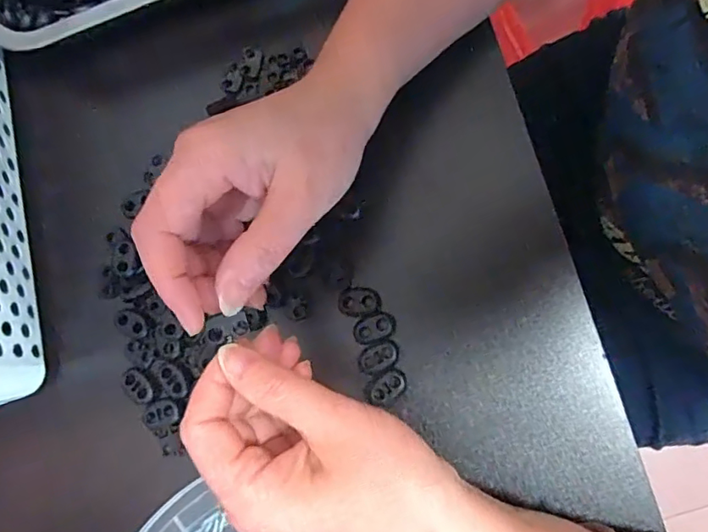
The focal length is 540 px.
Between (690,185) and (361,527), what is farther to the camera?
(690,185)

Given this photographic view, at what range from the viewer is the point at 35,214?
34.4cm

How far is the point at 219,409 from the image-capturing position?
209 millimetres

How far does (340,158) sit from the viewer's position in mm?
227

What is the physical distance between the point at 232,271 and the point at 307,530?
0.098 meters

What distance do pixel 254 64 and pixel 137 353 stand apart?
7.19 inches

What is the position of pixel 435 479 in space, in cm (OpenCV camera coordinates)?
(2.9, 7.6, 19.1)

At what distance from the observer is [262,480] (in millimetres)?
188

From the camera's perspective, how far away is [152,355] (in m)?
0.301

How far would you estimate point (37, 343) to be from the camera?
30.3 centimetres

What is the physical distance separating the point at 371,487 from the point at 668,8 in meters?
0.225

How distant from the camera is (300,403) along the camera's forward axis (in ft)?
0.651

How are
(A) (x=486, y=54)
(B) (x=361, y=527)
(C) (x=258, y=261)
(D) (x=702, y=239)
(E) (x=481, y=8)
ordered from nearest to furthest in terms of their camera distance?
(B) (x=361, y=527), (C) (x=258, y=261), (D) (x=702, y=239), (E) (x=481, y=8), (A) (x=486, y=54)

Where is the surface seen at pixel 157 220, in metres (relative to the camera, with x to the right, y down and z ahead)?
(-0.073, -0.017, 0.199)

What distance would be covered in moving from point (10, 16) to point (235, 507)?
31.2 cm

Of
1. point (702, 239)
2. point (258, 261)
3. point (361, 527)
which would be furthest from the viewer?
point (702, 239)

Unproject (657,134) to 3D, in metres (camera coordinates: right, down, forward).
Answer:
(0.139, -0.060, 0.245)

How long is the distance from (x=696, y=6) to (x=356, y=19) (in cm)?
14.5

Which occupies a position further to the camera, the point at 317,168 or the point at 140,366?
the point at 140,366

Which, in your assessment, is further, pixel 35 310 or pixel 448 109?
pixel 448 109

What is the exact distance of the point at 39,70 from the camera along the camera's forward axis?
0.326 m

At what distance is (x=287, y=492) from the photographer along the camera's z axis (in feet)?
0.608

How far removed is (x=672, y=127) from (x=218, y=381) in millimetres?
225
